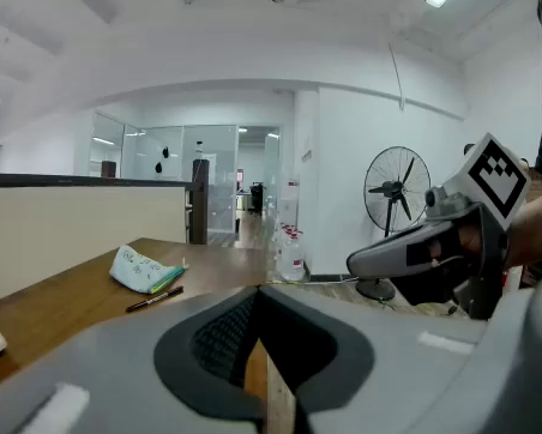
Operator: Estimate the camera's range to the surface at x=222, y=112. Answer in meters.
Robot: 3.38 m
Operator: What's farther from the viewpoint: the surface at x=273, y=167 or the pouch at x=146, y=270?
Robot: the surface at x=273, y=167
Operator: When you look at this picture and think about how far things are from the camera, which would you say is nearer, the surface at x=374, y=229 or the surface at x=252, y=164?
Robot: the surface at x=374, y=229
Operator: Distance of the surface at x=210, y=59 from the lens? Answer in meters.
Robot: 1.53 m
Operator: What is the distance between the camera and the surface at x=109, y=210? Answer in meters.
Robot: 0.54 m
